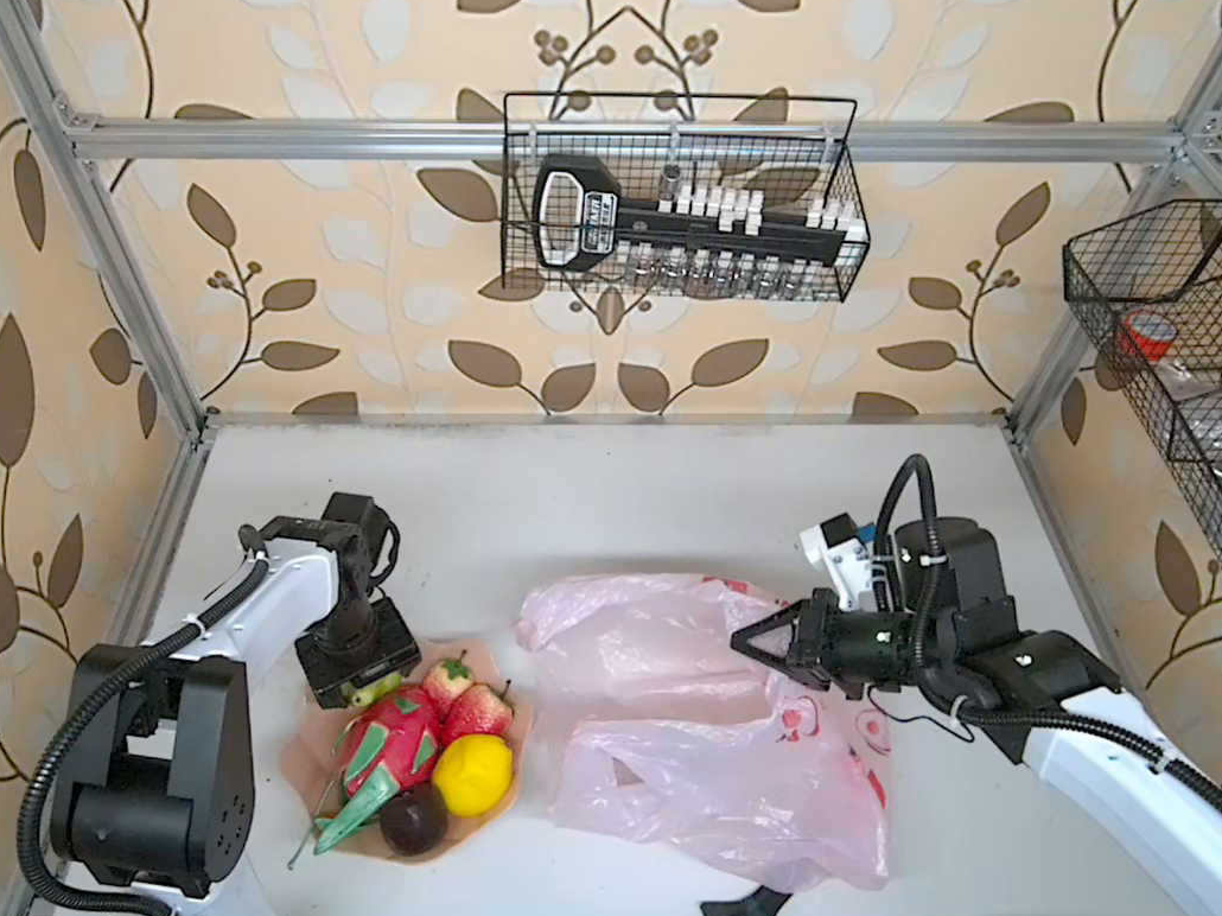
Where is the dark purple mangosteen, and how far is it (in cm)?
(413, 820), 78.4 cm
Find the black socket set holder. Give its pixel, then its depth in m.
(583, 220), 0.856 m
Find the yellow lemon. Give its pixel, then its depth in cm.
(472, 775), 82.6 cm
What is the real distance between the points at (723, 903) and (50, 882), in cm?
59.0
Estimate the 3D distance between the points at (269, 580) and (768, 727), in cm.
40.6
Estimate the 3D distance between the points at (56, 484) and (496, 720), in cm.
55.1
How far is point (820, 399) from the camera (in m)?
1.234
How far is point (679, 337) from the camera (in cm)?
115.4
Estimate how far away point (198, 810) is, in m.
0.476
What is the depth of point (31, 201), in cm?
92.6
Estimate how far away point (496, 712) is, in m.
0.871
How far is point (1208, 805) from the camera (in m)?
0.476
